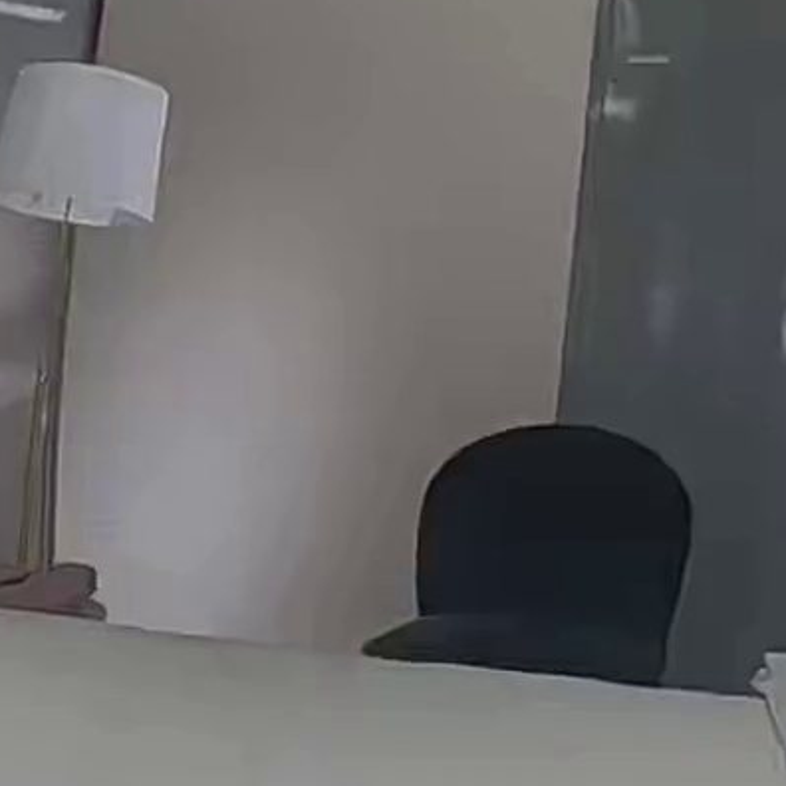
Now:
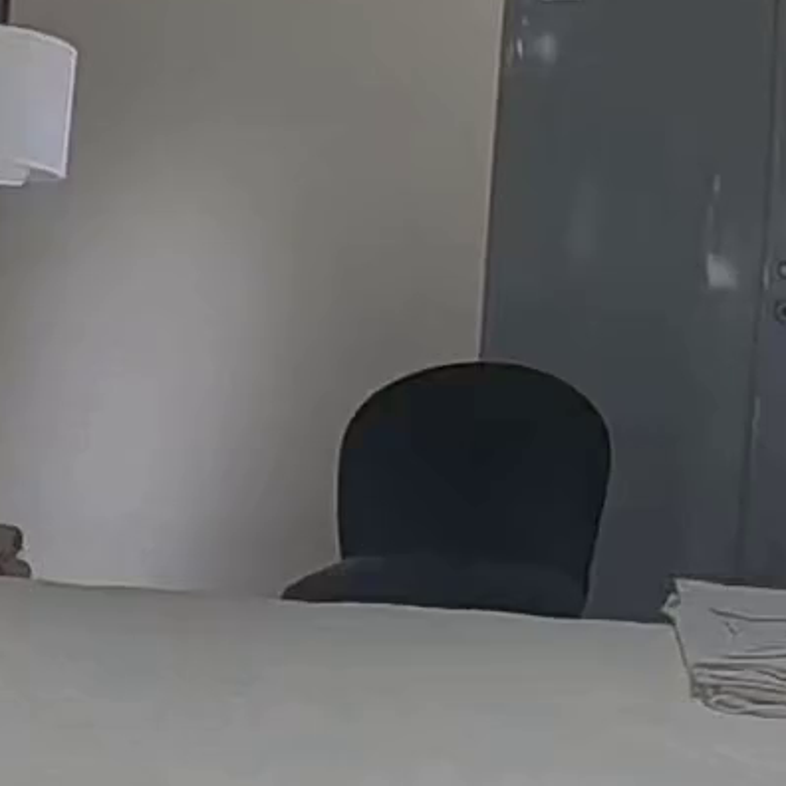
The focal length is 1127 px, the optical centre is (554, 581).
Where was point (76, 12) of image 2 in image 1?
[166, 57]
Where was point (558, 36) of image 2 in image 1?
[640, 98]
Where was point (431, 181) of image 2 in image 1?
[514, 240]
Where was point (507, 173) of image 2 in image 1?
[589, 235]
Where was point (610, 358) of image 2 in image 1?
[686, 423]
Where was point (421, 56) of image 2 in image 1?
[507, 115]
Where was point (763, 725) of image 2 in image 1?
out of view
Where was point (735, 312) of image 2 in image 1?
out of view
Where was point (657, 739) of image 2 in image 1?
out of view
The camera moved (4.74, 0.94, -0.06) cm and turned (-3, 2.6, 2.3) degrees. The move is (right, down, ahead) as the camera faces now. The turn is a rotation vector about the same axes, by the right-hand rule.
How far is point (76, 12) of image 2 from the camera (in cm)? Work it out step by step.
In image 1: (166, 57)
Lens distortion: too large to triangulate
Depth: about 259.2 cm
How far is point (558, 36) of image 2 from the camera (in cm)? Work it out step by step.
In image 1: (640, 98)
Lens distortion: too large to triangulate
Depth: about 266.3 cm
